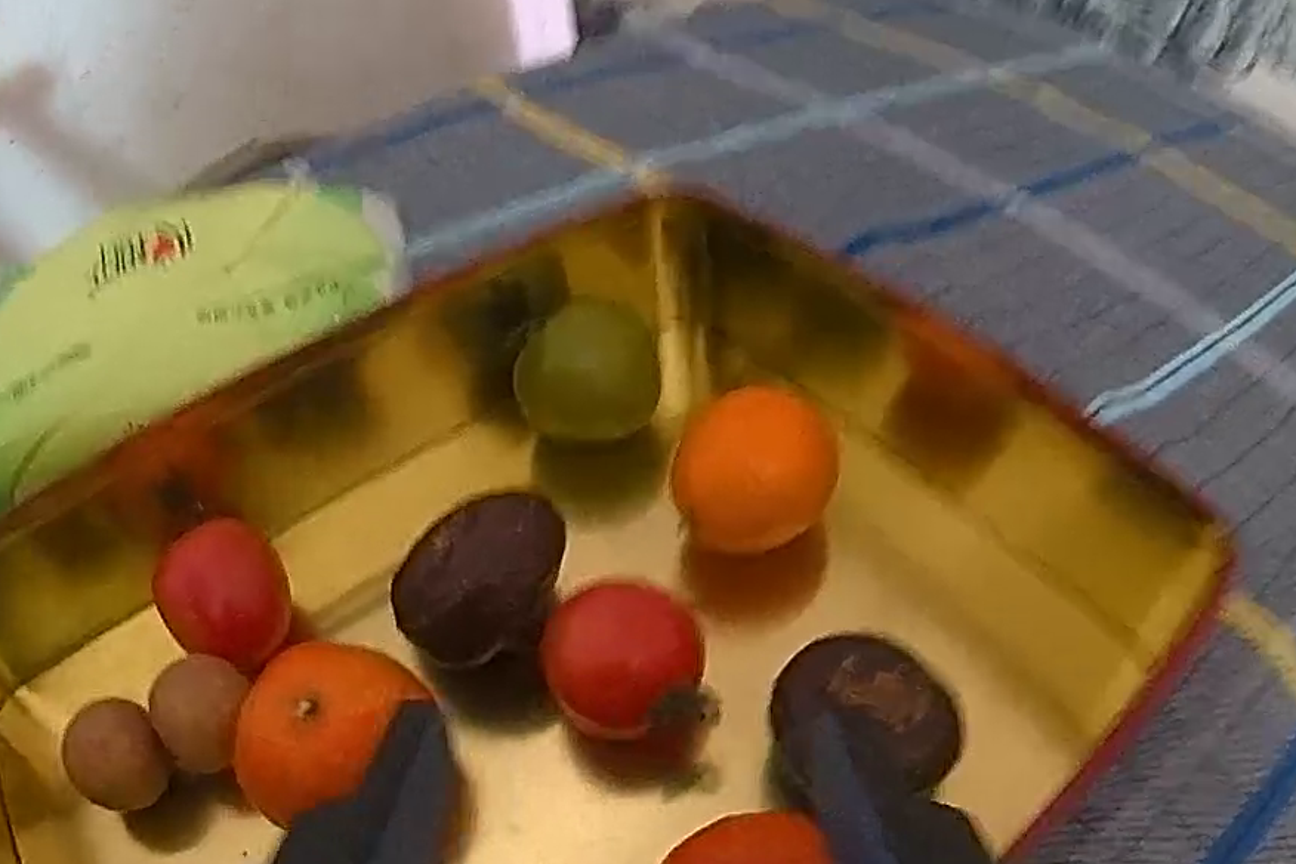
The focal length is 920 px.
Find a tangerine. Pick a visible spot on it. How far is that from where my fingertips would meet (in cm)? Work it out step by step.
Where the fingertips would meet: pixel (633, 734), depth ≈ 12.9 cm
Tangerine: pixel (758, 453), depth ≈ 19.3 cm
Ahead = object depth − fingertip depth = 19.3 − 12.9 = 6.4 cm
Right of the fingertips ≈ 2.7 cm
Down from the fingertips ≈ -4.3 cm
Total distance = √(ahead² + right² + down²) = √(6.4² + 2.7² + (-4.3)²) = 8.2 cm
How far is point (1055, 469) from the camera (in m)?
0.180
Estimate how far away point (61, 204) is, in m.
0.760
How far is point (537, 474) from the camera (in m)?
0.237
